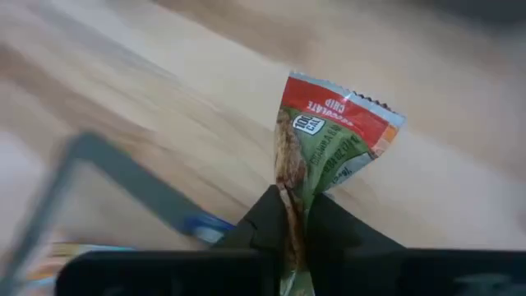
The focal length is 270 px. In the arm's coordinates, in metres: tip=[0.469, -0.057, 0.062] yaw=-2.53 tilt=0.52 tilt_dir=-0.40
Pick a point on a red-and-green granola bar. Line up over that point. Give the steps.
Red-and-green granola bar: at (329, 141)
Going straight down, the gripper lands at: (311, 186)
Gap right in the picture ≈ 0.017 m
Gap up in the picture ≈ 0.020 m
Picture right, in the arm's axes = (cos(yaw), sin(yaw)) = (cos(-2.53), sin(-2.53)) = (-0.819, -0.574)
Picture up, in the arm's axes = (-sin(yaw), cos(yaw)) = (0.574, -0.819)
Move = gap right · picture right + gap up · picture up = 0.017 · (-0.819, -0.574) + 0.020 · (0.574, -0.819) = (-0.002, -0.026) m
Target = tip + move = (0.469, -0.057) + (-0.002, -0.026) = (0.467, -0.083) m
Length of the move = √((-0.002)² + (-0.026)²) = 0.026 m
Lined up before the move (within 0.02 m)? 0.026 ≥ 0.02, so no
